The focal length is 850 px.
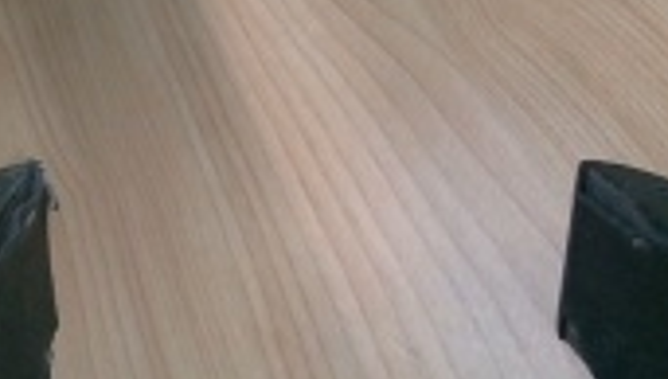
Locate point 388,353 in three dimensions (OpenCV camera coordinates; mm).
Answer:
(12, 37, 196)

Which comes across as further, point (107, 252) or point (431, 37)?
point (431, 37)

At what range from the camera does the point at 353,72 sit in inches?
9.82

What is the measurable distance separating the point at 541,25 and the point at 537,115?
34 millimetres

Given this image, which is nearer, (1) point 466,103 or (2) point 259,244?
(2) point 259,244

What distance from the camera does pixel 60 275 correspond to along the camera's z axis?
0.219 m

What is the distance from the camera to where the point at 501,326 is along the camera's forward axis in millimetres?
197

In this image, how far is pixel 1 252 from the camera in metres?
0.076

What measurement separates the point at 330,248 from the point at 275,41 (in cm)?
7.8

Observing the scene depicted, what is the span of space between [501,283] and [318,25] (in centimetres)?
10.3

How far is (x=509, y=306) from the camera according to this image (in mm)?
200

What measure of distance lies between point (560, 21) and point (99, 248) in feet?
0.476

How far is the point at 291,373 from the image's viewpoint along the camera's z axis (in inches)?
7.69

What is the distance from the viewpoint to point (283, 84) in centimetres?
25.0

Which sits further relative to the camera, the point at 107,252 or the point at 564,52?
the point at 564,52

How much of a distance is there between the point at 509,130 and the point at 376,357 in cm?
7.3

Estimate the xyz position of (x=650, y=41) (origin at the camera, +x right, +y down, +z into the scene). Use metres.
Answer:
(0.086, -0.041, 0.243)

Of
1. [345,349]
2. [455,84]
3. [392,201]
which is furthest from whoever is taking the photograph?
[455,84]

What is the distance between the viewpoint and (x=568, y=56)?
0.243 meters

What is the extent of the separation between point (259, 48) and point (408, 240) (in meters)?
0.083

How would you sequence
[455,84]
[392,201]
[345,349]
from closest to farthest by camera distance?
[345,349]
[392,201]
[455,84]

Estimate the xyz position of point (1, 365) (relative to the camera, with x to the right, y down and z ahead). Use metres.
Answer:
(-0.031, 0.016, 0.075)

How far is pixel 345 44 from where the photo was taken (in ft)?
0.840
